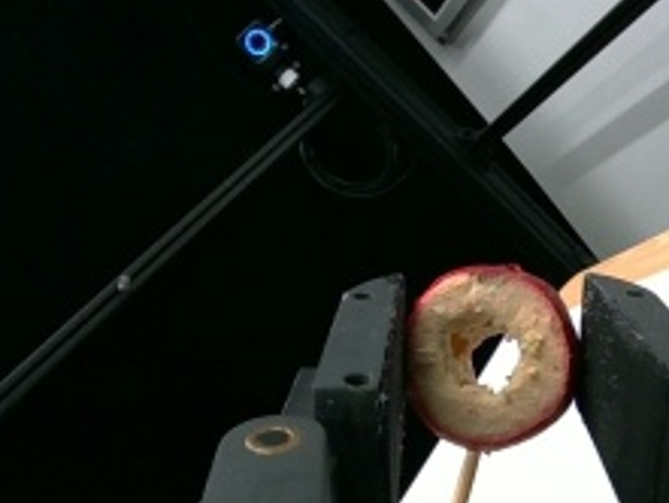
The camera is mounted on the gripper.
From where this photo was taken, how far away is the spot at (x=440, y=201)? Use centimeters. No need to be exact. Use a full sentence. The spot at (x=440, y=201) appears at a camera distance of 153 centimeters.
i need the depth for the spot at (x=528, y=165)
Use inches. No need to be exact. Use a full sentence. The z-distance from the camera to the spot at (x=528, y=165) is 66 inches.
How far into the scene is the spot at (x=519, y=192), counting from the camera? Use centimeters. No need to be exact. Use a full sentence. Looking through the camera, the spot at (x=519, y=192) is about 145 centimeters away.
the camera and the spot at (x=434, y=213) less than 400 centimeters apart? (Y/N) Y
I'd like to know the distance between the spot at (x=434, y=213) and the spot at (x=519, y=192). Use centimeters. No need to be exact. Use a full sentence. A straight line from the spot at (x=434, y=213) to the spot at (x=519, y=192) would be 20 centimeters long.
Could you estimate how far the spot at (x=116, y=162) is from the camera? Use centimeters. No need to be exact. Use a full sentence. From where the picture was taken, the spot at (x=116, y=162) is about 131 centimeters away.
